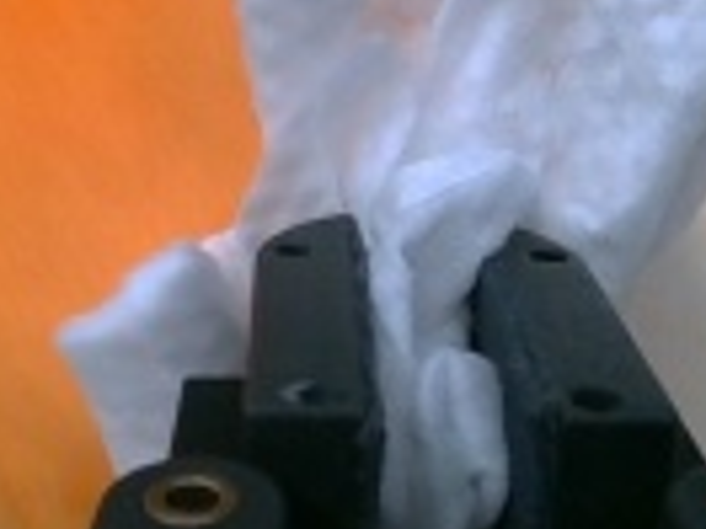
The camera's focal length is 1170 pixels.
[request] Pick the nearer of the surface at (655, 478) and the surface at (200, 34). Reply in plain English.
[reply] Depth-wise, of the surface at (655, 478) and the surface at (200, 34), the nearer is the surface at (655, 478).
[request] Tell me the distance between the surface at (446, 221) and the surface at (179, 328). Reply in plain English.
[reply] The distance of the surface at (446, 221) from the surface at (179, 328) is about 2.4 centimetres.
[request] The surface at (40, 339) is it farther from camera than the surface at (40, 2)? Reply YES or NO.
[reply] NO
[request] What depth does the camera see the surface at (446, 221) at? Reply in plain English.
[reply] The range from the camera to the surface at (446, 221) is 9.7 centimetres.
[request] How much distance separates the camera from the surface at (179, 328)? Reply in plain English.
[reply] From the lens, the surface at (179, 328) is about 9.2 centimetres away.
[request] What's the camera depth reading for the surface at (596, 2)? Reply in plain English.
[reply] Along the camera's viewing axis, the surface at (596, 2) is 10.5 centimetres out.
[request] What is the true 3D distance from the surface at (200, 34) to the surface at (596, 2)? Reply in plain English.
[reply] Measured in 3D, the distance from the surface at (200, 34) to the surface at (596, 2) is 3.7 centimetres.
